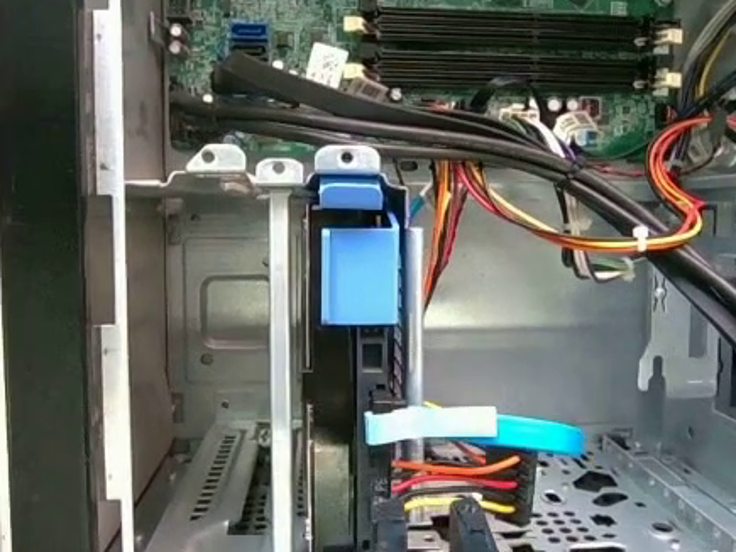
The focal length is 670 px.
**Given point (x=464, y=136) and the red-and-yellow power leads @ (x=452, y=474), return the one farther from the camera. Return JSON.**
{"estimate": "point (x=464, y=136)"}

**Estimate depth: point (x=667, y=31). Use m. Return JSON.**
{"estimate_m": 0.305}

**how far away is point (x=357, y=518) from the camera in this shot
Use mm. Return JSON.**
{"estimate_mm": 192}

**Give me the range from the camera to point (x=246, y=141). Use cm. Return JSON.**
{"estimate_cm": 31.5}

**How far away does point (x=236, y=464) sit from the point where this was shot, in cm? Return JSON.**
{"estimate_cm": 28.1}

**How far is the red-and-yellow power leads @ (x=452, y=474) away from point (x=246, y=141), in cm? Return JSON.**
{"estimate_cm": 18.6}

